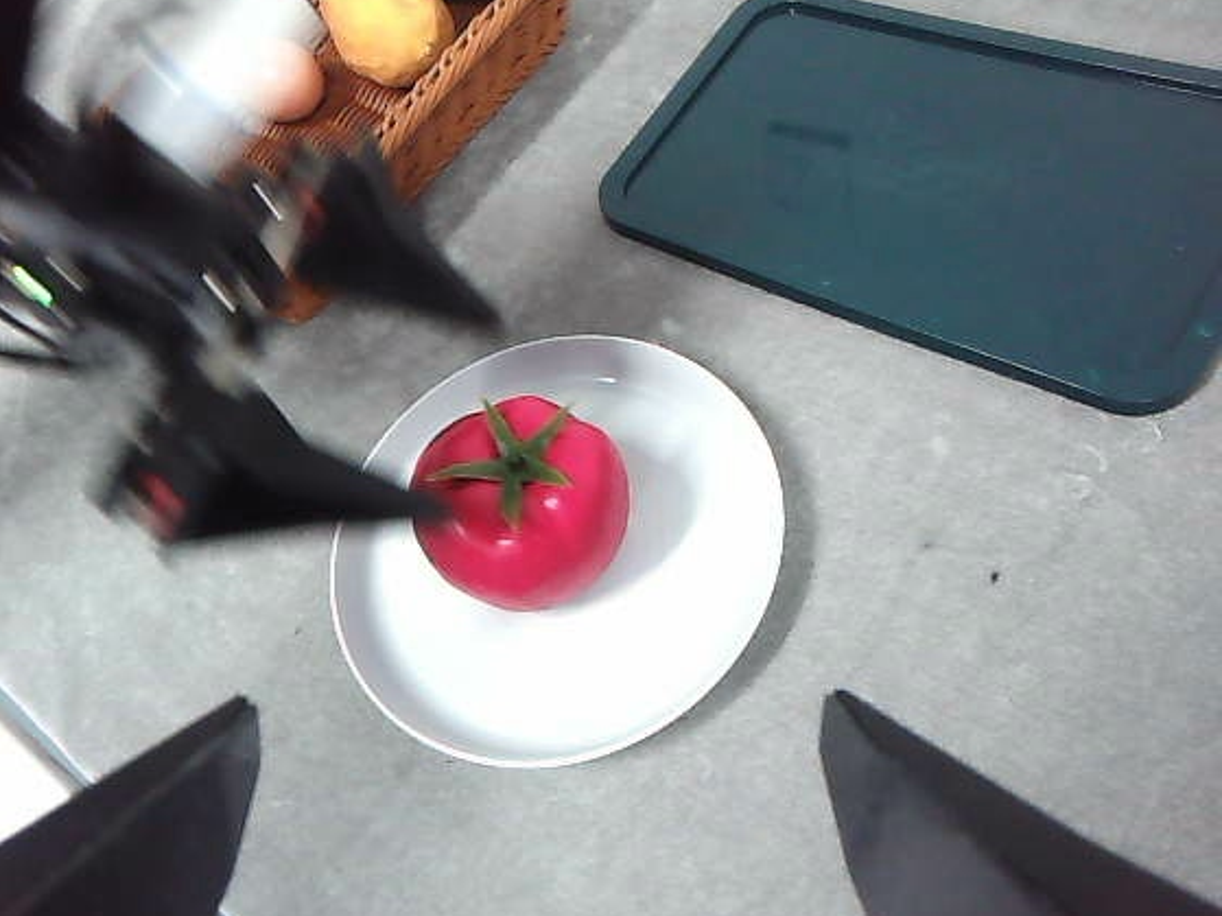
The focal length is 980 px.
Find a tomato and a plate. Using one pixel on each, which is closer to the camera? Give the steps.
Tomato: at (523, 501), depth ≈ 33.4 cm
Plate: at (665, 602), depth ≈ 37.2 cm
Compare the depths: 33.4 < 37.2
Closer to the camera: tomato
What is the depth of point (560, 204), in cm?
48.9
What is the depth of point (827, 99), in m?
0.46
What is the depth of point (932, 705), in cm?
33.1
